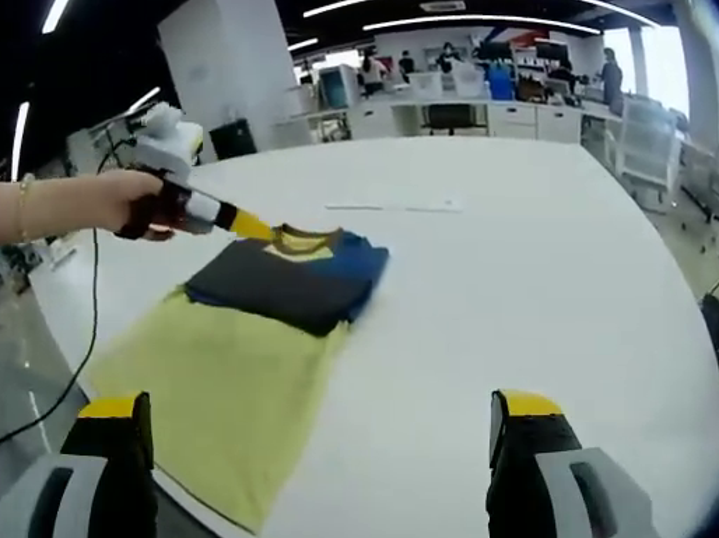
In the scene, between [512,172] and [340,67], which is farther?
[340,67]

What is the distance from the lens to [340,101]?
88.86 inches

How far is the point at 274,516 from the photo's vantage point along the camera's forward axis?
6.76 inches

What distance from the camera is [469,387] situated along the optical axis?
251 mm

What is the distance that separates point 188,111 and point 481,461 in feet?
12.45

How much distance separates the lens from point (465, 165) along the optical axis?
71.2 centimetres

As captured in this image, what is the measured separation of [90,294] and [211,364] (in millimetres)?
539

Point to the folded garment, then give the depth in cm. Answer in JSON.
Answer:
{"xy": [291, 280], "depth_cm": 42.4}

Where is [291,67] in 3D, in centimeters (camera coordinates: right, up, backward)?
(-74.1, 245.1, -293.0)

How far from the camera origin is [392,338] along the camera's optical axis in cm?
31.8

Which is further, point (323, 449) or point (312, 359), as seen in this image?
point (312, 359)

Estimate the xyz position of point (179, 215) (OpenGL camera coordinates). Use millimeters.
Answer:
(-186, 56, -265)

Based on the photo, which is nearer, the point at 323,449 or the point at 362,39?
the point at 323,449

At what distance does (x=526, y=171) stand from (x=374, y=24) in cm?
678.3

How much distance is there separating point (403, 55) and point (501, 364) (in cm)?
714.2

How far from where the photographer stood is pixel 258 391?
0.917ft

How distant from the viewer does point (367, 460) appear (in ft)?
0.69

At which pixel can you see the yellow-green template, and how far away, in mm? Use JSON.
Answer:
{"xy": [225, 390], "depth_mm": 283}

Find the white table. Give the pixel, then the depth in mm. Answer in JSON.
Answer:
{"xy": [508, 280], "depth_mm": 356}

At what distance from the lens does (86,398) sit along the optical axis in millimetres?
269

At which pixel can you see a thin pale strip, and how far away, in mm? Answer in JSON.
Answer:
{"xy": [395, 208], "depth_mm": 570}
